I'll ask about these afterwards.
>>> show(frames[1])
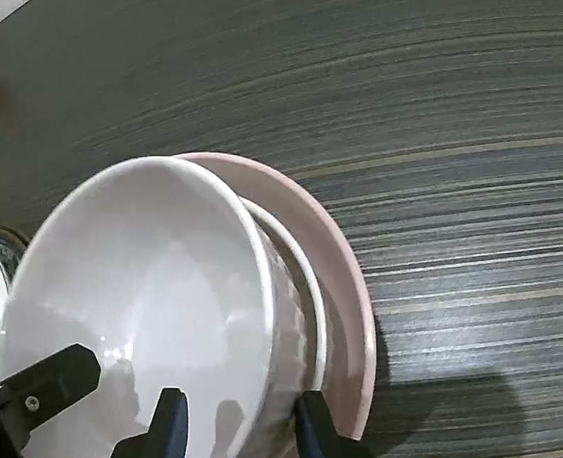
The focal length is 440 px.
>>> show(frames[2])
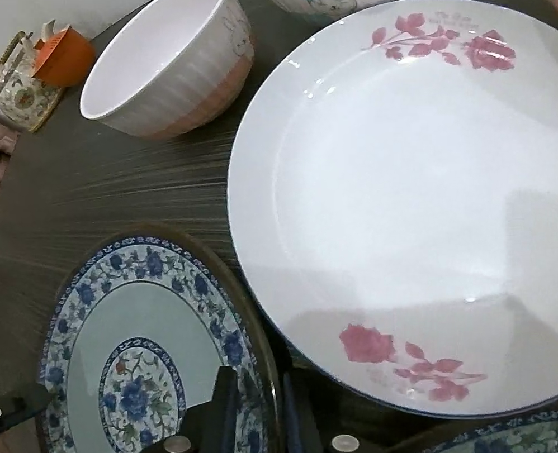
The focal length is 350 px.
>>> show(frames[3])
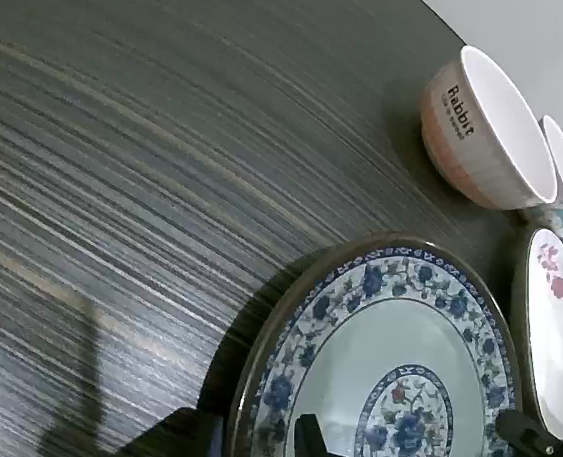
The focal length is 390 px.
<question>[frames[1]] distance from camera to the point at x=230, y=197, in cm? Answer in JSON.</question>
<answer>{"result_cm": 12.5}</answer>
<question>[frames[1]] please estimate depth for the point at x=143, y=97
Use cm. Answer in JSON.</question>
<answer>{"result_cm": 30.8}</answer>
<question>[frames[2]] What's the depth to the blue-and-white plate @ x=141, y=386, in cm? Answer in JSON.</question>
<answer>{"result_cm": 14.9}</answer>
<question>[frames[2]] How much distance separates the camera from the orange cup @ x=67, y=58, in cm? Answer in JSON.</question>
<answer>{"result_cm": 33.6}</answer>
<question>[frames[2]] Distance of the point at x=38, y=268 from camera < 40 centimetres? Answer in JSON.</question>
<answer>{"result": true}</answer>
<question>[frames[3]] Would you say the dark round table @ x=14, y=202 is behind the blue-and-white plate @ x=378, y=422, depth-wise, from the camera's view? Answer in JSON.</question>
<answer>{"result": false}</answer>
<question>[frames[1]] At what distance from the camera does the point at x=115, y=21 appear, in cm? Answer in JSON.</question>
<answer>{"result_cm": 36.2}</answer>
